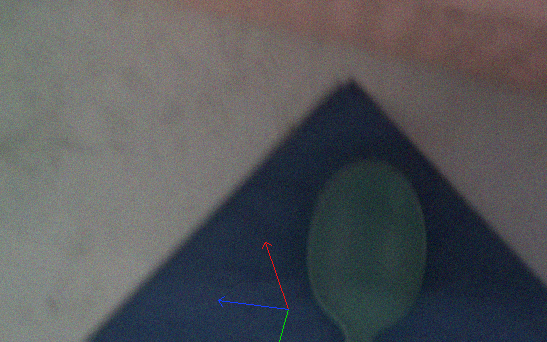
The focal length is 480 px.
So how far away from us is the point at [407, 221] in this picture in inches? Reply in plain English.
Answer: Seen from the camera, the point at [407, 221] lies at a depth of 6.1 inches.
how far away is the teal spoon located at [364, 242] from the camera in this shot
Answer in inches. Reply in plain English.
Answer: Along the camera's viewing axis, the teal spoon located at [364, 242] is 6.1 inches out.
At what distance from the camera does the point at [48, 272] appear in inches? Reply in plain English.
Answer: The point at [48, 272] sits 7.4 inches from the camera.
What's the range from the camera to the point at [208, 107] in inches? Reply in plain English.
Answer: Relative to the camera, the point at [208, 107] sits at a depth of 7.3 inches.
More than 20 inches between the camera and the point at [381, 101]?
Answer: No.
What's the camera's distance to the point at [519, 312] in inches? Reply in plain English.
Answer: The range from the camera to the point at [519, 312] is 6.5 inches.
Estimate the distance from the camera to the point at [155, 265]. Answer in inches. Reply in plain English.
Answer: Measured from the camera, the point at [155, 265] is 7.2 inches away.
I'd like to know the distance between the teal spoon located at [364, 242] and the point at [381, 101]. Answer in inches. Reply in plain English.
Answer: The point at [381, 101] lies at a distance from the teal spoon located at [364, 242] of about 2.0 inches.
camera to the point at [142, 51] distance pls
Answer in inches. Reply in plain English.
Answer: The estimated depth of the point at [142, 51] from the camera is 7.4 inches.
